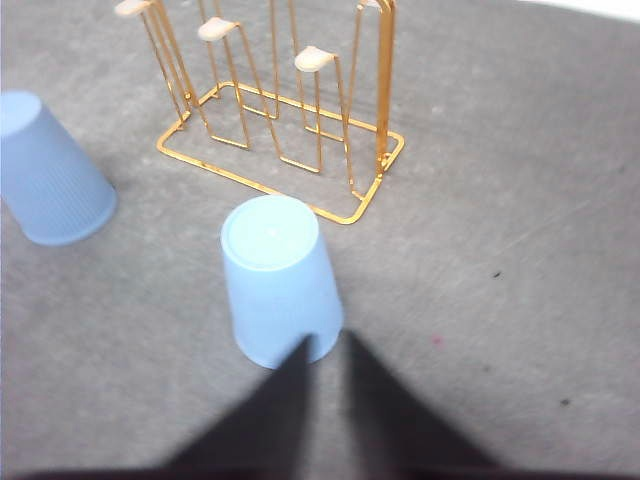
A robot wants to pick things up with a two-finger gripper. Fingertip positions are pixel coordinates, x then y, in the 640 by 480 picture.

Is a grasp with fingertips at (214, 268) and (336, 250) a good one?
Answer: Yes

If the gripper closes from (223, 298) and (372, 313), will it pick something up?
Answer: No

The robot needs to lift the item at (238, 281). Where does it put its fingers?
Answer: [[210, 288], [342, 257]]

